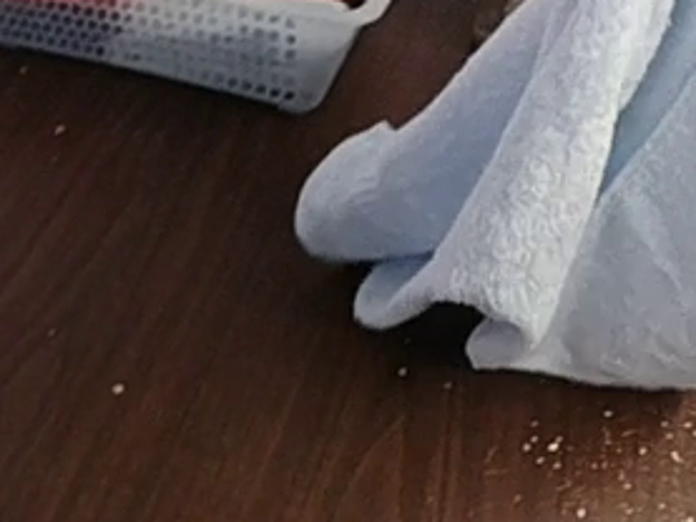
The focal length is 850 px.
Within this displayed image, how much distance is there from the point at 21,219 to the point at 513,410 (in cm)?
31.4

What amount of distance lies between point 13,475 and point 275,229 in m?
0.22

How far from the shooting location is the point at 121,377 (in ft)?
1.39

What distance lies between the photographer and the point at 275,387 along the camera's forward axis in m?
0.43

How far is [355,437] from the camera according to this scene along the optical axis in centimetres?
42.1

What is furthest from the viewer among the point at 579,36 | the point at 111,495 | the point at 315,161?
the point at 315,161

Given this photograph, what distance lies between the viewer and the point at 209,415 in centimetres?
41.6

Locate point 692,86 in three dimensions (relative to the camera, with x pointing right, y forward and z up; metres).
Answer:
(0.144, 0.330, 0.074)

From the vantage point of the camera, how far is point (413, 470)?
0.41m

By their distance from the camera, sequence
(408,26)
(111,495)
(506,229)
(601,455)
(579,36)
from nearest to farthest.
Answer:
(579,36) → (506,229) → (111,495) → (601,455) → (408,26)

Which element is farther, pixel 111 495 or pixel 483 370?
pixel 483 370

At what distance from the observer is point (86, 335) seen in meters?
0.44

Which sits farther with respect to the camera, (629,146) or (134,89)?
(134,89)

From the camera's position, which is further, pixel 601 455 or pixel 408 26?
pixel 408 26

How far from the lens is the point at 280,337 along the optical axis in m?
0.46

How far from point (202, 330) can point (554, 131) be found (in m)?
0.23

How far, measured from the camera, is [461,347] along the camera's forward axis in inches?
18.61

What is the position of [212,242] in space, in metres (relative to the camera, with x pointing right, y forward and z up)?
(-0.081, 0.501, 0.011)

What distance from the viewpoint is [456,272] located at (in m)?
0.36

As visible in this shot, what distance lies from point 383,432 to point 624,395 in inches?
5.85

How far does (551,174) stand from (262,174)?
26.0cm

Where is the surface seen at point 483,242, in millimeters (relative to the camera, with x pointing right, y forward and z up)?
(56, 347, 8)

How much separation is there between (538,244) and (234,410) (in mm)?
177
